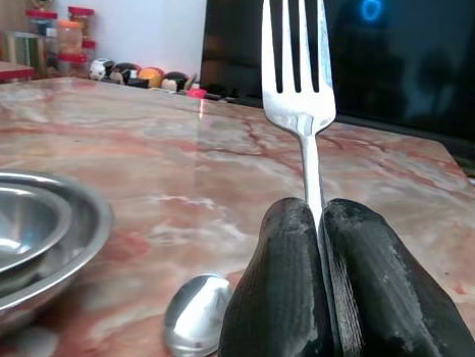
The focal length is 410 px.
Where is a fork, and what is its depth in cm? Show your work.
Pixel: (305, 112)
Endpoints: (265, 114), (335, 109)
Apparent size = sqrt((335 - 265)^2 + (114 - 109)^2) = 70 px
True size: about 2.2 cm
Distance from the camera = focal length * true size / apparent size = 410 * 2.2 / 70 = 12.9 cm
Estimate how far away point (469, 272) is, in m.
0.35
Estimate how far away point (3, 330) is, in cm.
20.1
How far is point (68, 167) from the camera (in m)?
0.44
